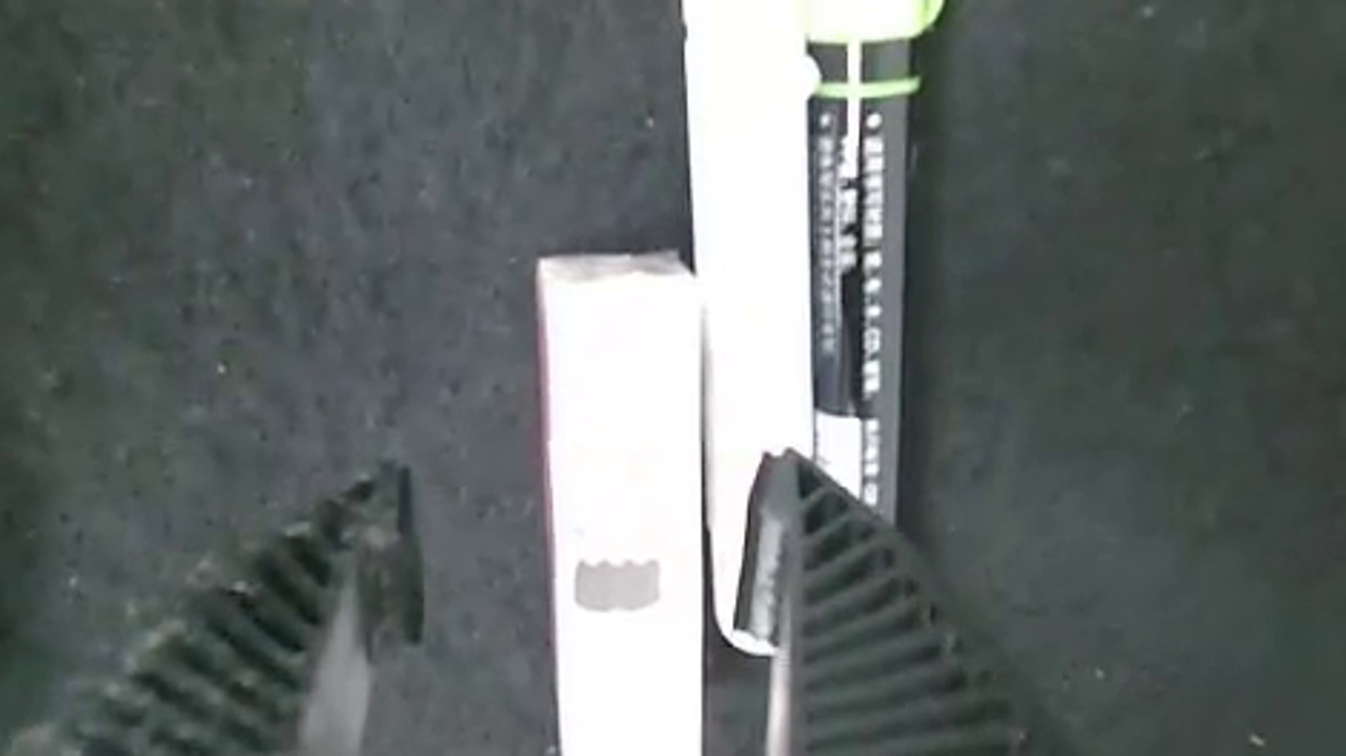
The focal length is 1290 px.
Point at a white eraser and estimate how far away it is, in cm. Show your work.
Position in the image: (617, 319)
Opposite edges: (547, 520), (699, 518)
Size in the image = sqrt((699 - 547)**2 + (520 - 518)**2) = 152 px
Actual size ~ 1.7 cm
Depth = focal length * actual size / size in the image = 1290 * 1.7 / 152 = 14.4 cm
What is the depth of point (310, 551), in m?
0.12
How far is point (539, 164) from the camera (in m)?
0.14
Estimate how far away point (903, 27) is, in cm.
12.8
